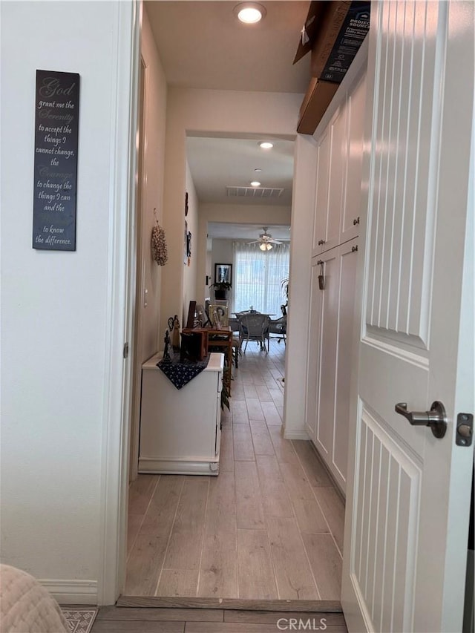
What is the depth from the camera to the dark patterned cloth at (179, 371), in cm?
233.0
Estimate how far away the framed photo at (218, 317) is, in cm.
579.3
